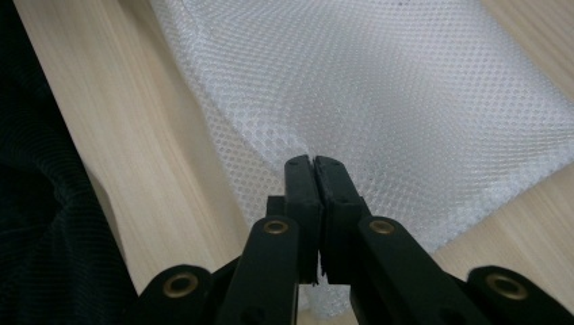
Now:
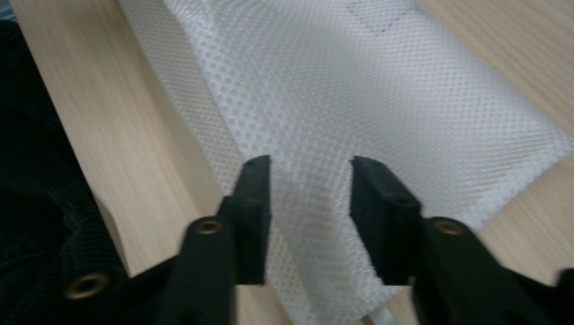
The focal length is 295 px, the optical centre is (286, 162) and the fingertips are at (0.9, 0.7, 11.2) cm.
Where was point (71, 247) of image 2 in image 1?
[60, 222]
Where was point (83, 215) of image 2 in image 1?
[73, 190]
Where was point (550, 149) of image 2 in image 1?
[571, 143]
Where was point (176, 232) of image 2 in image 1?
[173, 210]
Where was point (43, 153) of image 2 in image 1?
[31, 121]
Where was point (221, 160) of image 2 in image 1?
[225, 135]
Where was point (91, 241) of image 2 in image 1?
[82, 218]
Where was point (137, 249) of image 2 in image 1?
[132, 227]
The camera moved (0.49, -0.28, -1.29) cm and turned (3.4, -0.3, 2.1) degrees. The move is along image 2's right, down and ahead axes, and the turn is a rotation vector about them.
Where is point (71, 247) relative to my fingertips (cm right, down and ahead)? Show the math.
In image 1: (60, 222)
Lens distortion: small
Corrected for the turn = (60, 222) rotated by (-3.4, 0.3, -2.1) degrees = (62, 249)
Shift in x = 62 - 71 = -9 px, too small to triangulate
Depth by eye ~ 16.5 cm
Right of the camera ~ -12.2 cm
Down from the camera ~ 4.8 cm
Offset = (right, down, depth) - fingertips = (-12.2, 4.8, 16.5) - (0.9, 0.7, 11.2) = (-13.1, 4.1, 5.3) cm
Would closing now pinch that exact spot? no
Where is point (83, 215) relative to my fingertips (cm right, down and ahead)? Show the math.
In image 1: (73, 190)
Lens distortion: small
Corrected for the turn = (73, 190) rotated by (-3.4, 0.3, -2.1) degrees = (75, 215)
Shift in x = 75 - 83 = -8 px, too small to triangulate
Depth by eye ~ 16.6 cm
Right of the camera = (x - centre x) * depth / focal length = (83 - 286) * 16.6 / 295 = -11.4 cm
Down from the camera = (y - centre y) * depth / focal length = (215 - 162) * 16.6 / 295 = 3.0 cm
Offset = (right, down, depth) - fingertips = (-11.4, 3.0, 16.6) - (0.9, 0.7, 11.2) = (-12.3, 2.3, 5.4) cm
Would closing now pinch that exact spot? no
